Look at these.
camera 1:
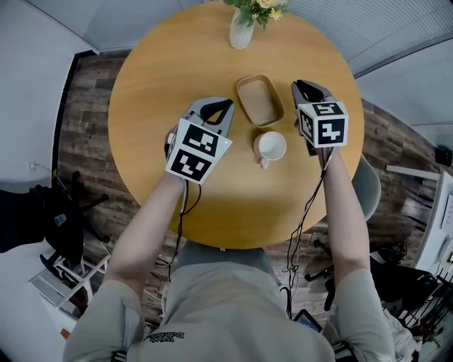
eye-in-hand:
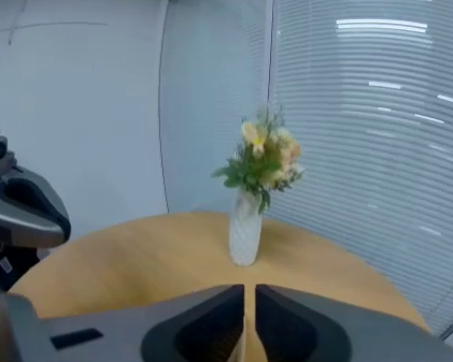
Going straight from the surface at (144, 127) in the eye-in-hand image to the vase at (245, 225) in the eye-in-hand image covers 137.2 cm.
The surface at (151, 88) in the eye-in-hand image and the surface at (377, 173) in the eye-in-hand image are 164.0 cm apart.
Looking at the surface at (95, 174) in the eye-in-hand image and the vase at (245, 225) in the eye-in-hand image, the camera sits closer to the vase at (245, 225) in the eye-in-hand image.
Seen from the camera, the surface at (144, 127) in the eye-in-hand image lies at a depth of 133.6 cm.
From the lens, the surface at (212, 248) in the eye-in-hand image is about 45.5 cm away.
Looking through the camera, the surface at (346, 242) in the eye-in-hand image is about 48.4 cm away.
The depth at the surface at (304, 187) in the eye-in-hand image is 59.3 cm.
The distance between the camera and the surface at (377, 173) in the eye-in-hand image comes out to 39.7 cm.
